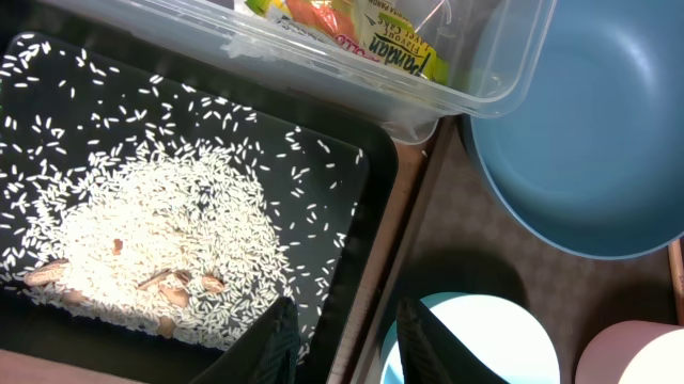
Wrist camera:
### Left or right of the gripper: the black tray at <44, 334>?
Left

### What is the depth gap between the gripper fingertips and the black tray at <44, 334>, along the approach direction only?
Approx. 8.3 centimeters

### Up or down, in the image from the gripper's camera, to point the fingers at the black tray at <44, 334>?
Down

